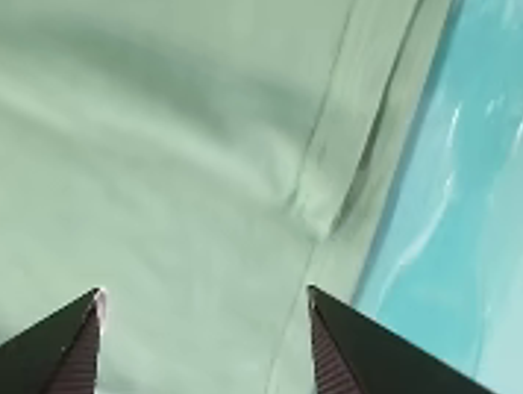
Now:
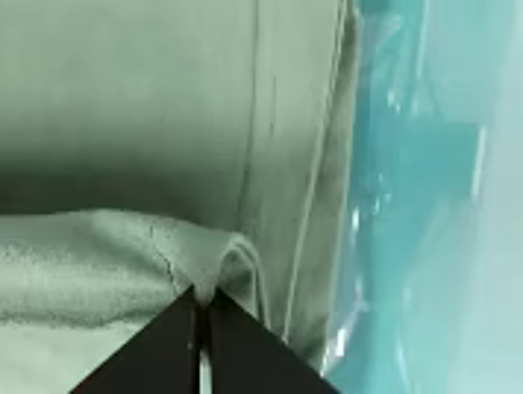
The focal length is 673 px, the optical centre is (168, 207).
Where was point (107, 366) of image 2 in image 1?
on the gripper
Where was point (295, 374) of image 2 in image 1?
on the gripper
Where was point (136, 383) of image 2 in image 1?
on the gripper
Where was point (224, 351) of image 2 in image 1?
on the gripper
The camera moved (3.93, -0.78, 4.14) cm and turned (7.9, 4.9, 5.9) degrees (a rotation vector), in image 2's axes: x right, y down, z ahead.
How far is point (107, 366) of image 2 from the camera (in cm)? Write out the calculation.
In image 1: it moves with the camera, so can't triangulate
Depth ~ 12.1 cm
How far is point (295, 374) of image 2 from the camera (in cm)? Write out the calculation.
In image 1: it moves with the camera, so can't triangulate
Depth ~ 11.5 cm
